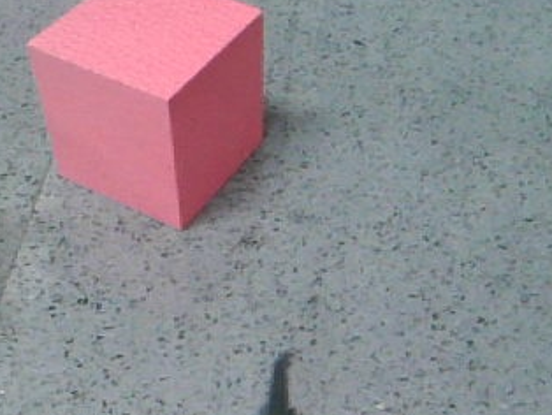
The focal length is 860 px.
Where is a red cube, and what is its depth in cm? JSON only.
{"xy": [146, 71], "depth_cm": 28.8}
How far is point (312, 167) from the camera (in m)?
0.34
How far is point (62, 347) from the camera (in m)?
0.29
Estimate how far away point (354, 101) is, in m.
0.37
